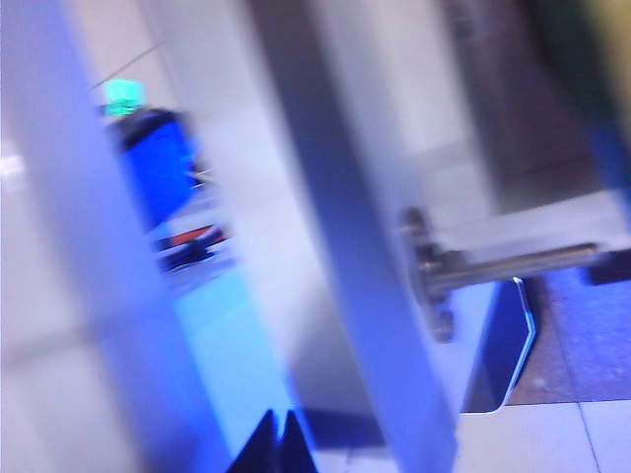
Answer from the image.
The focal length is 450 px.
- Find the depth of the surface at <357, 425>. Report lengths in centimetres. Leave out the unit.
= 9.6
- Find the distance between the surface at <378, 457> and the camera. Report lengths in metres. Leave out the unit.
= 0.095
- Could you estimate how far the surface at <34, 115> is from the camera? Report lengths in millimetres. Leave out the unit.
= 82
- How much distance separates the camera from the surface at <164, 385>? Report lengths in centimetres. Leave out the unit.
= 9.2
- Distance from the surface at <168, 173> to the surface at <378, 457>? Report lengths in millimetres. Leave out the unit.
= 148
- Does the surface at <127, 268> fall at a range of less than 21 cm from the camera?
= yes
